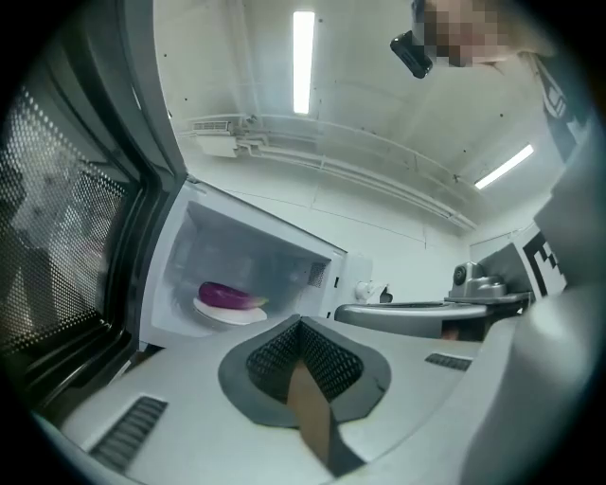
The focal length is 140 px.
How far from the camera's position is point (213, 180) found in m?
2.584

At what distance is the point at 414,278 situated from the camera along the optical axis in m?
2.174

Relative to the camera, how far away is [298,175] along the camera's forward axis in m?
2.634

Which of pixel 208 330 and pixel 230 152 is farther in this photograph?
pixel 230 152

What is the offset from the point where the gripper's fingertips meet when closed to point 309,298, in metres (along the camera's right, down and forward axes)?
(0.005, 0.074, 0.200)

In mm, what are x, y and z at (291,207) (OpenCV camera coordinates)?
(-211, -608, 2450)

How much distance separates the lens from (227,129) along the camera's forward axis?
1.960 metres

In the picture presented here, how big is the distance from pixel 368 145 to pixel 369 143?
3.9 centimetres

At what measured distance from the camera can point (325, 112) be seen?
2.016 meters

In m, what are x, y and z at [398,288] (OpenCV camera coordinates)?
(1.624, 0.787, 2.123)

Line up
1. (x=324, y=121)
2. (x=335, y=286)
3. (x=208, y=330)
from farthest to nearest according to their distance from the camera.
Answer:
(x=324, y=121), (x=335, y=286), (x=208, y=330)

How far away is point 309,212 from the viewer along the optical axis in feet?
7.989

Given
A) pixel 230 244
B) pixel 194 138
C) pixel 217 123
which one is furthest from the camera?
pixel 194 138

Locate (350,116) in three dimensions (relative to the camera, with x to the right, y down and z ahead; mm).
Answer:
(844, -2252, 1974)

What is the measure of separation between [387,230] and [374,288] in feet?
4.066

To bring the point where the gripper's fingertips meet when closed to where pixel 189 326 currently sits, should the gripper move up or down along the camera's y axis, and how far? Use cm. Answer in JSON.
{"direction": "down", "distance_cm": 6.9}

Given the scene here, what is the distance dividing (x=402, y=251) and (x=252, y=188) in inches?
120.15

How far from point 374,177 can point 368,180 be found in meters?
0.104

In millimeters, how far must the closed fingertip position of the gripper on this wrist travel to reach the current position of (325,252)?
183

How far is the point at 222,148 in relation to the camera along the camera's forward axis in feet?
7.720

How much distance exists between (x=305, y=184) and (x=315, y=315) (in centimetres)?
263.1

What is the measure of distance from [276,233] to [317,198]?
7.985 ft

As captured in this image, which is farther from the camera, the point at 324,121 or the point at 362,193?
the point at 362,193

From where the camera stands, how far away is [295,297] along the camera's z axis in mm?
345

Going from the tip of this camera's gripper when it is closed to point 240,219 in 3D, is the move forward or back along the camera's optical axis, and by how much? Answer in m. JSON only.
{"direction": "forward", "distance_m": 0.086}

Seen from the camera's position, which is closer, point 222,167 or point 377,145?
point 377,145

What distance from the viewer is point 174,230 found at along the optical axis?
0.487 ft
